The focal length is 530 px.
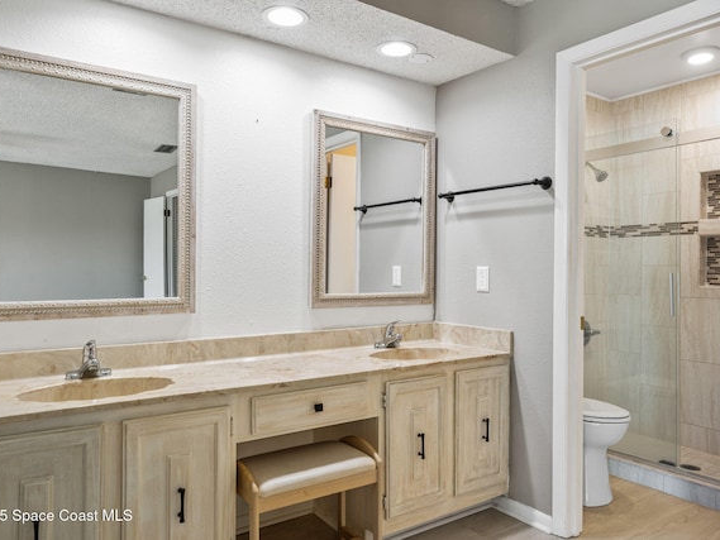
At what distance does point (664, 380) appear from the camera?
3228 millimetres

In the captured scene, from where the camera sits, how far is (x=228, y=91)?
232 centimetres

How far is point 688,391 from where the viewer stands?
131 inches

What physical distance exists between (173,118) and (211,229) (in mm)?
475

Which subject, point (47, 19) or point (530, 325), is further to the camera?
point (530, 325)

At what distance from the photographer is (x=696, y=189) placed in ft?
10.8

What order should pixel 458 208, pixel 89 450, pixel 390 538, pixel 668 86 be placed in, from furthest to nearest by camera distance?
pixel 668 86
pixel 458 208
pixel 390 538
pixel 89 450

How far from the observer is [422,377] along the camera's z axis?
2271mm

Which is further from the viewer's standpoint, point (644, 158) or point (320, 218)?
point (644, 158)

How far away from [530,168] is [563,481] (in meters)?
1.41

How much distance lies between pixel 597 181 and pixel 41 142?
9.86ft

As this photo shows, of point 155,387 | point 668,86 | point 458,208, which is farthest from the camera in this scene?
point 668,86

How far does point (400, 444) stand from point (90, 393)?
119 centimetres

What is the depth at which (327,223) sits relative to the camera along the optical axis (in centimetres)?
258

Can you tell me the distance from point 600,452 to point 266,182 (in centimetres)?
219

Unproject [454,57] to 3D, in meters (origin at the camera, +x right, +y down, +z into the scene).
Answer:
(0.46, -1.03, 2.58)

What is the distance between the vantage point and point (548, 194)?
7.89ft

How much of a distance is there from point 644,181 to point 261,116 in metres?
2.34

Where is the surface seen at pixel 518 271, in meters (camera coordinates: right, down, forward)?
(0.75, 0.01, 2.54)

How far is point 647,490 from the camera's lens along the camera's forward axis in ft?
9.58

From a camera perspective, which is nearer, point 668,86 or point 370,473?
point 370,473

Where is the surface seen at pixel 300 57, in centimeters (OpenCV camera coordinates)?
(-28, -100, 252)

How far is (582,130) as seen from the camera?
2.34 m
